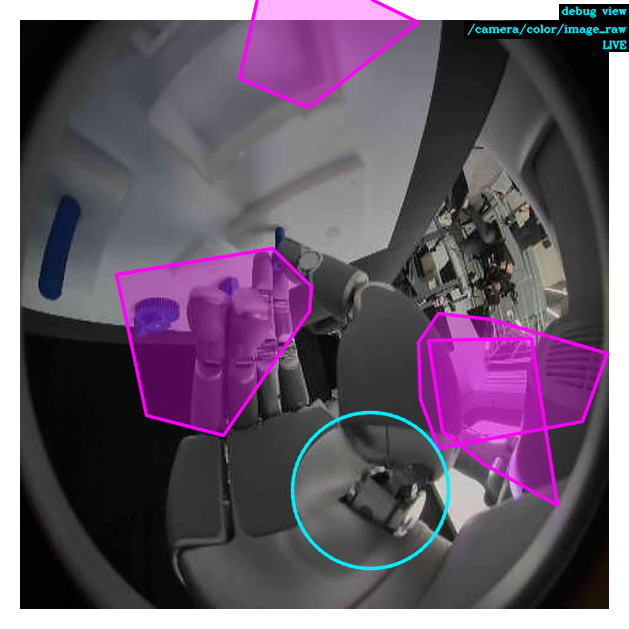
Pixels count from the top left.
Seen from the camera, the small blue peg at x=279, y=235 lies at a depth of 12.0 cm.
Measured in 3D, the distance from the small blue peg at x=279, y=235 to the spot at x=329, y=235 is 6.4 cm.
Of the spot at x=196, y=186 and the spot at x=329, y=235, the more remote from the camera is the spot at x=329, y=235.
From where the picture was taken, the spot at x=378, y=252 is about 25.2 cm away.
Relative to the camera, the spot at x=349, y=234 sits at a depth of 17.5 cm.
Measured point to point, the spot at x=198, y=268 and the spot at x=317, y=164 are 12.9 cm apart.
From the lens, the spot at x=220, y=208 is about 9.3 cm away.
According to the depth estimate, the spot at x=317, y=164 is 8.9 cm from the camera.
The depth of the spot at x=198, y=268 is 13.6 cm.
